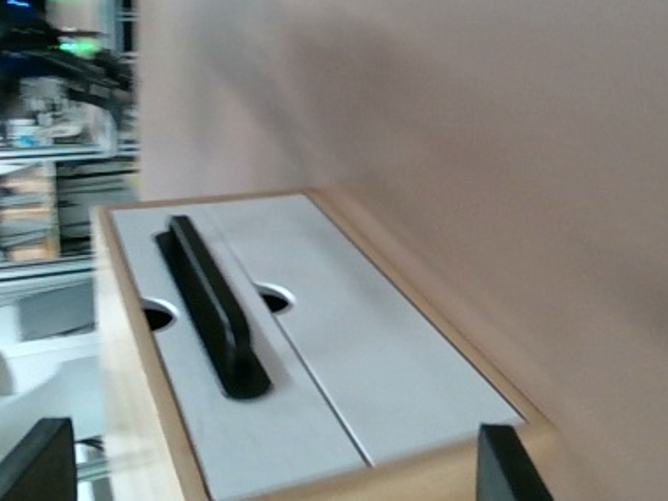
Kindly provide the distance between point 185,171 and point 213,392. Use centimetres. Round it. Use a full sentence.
The actual distance between point 185,171 and point 213,392 is close to 79cm.

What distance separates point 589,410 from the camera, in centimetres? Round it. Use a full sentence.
In this image, the depth of point 589,410 is roughly 36cm.

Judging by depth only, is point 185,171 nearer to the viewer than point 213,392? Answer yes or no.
no

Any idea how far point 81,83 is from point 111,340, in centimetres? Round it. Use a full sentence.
The segment joining point 81,83 and point 111,340 has a length of 23cm.

